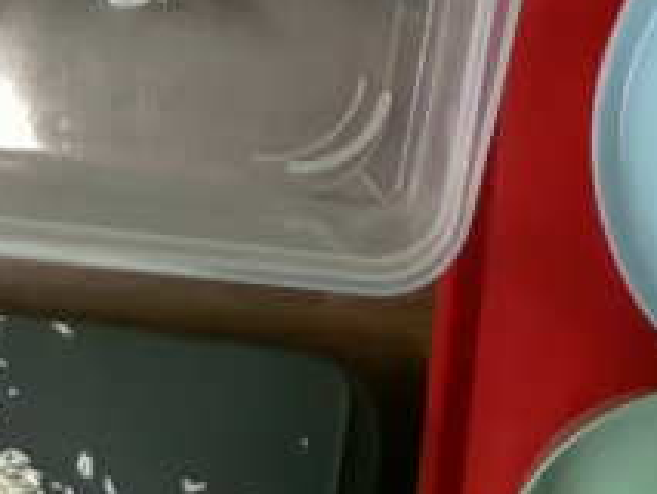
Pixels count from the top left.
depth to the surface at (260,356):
0.327 metres.
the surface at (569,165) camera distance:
0.315 metres.
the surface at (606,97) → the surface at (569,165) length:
0.027 metres.
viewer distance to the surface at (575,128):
0.313 metres.
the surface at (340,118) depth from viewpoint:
0.316 metres.
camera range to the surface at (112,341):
0.329 metres.
